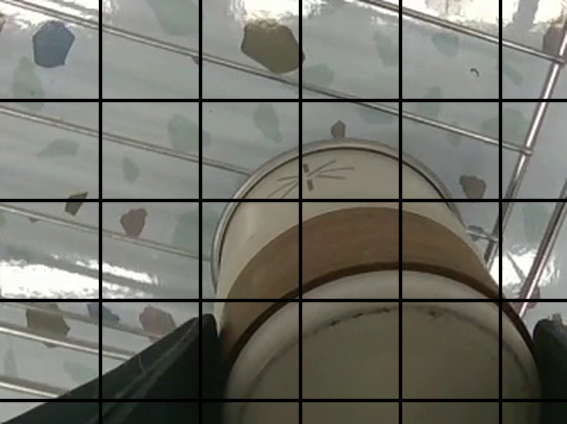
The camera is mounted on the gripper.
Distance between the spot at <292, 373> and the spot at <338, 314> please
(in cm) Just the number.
1.4
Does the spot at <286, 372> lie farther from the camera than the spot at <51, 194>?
no
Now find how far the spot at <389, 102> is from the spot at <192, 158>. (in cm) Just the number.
7.0
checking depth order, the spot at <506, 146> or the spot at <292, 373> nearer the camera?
spot at <292, 373>
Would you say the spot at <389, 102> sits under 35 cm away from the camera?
yes
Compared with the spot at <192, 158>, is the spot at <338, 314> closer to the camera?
yes
